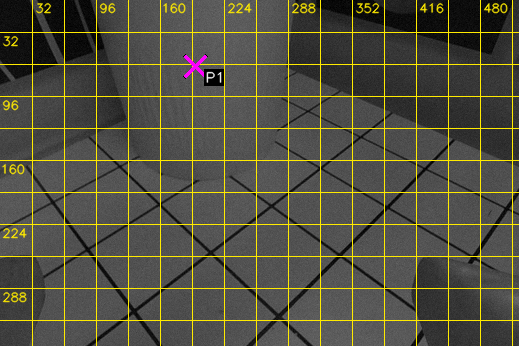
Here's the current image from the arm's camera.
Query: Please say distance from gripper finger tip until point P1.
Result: About 323 mm.
